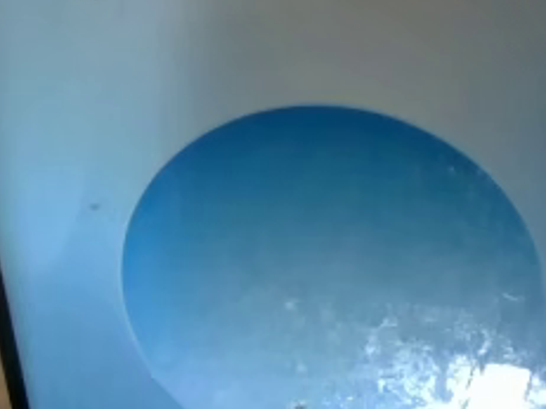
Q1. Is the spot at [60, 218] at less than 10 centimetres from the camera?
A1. yes

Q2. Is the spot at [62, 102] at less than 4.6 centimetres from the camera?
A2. no

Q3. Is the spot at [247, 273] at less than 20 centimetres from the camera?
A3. yes

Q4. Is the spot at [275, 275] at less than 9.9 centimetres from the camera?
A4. yes

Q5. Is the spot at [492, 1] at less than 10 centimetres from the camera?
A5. yes

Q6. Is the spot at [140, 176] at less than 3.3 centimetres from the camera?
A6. no

